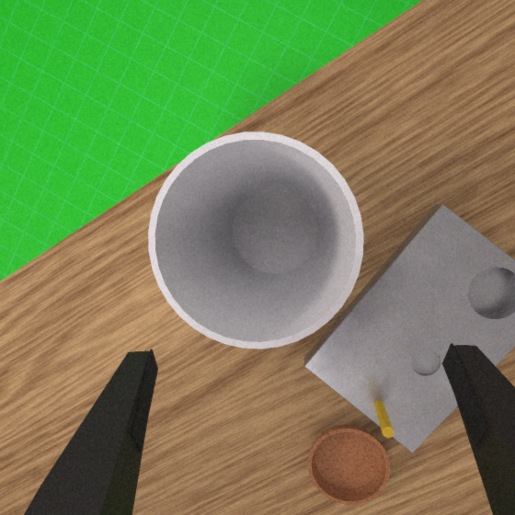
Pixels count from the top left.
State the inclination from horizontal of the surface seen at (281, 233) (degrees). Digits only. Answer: 0
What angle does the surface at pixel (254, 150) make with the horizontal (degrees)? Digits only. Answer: 83
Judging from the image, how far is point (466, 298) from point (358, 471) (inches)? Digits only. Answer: 5.4
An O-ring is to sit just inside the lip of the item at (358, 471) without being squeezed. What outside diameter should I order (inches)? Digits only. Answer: 1.9
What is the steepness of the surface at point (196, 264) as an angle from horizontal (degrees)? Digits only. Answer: 83
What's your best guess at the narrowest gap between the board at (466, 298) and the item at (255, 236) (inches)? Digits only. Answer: 1.4
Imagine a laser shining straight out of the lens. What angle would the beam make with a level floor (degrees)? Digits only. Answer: 80
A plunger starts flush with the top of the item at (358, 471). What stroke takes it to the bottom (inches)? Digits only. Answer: 0.4
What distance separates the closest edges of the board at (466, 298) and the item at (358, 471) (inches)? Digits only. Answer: 0.4
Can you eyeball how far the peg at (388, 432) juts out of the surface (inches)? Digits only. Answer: 1.3
